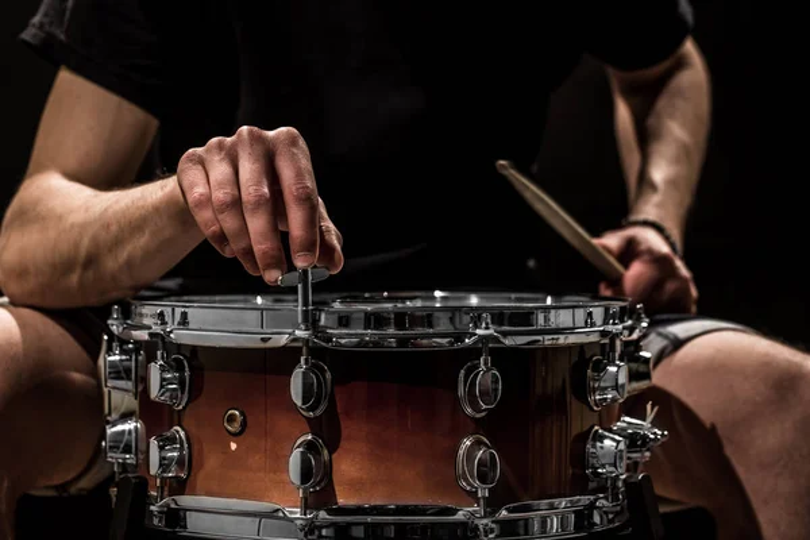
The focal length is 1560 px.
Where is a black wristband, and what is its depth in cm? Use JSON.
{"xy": [654, 227], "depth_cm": 151.4}
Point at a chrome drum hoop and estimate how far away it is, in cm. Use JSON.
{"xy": [384, 320], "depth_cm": 102.3}
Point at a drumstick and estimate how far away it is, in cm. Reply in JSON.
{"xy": [562, 222], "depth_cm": 132.1}
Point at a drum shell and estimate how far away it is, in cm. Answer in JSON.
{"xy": [378, 424], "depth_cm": 103.4}
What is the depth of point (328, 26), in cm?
140.2
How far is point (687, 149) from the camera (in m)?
1.671
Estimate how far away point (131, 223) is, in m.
1.179
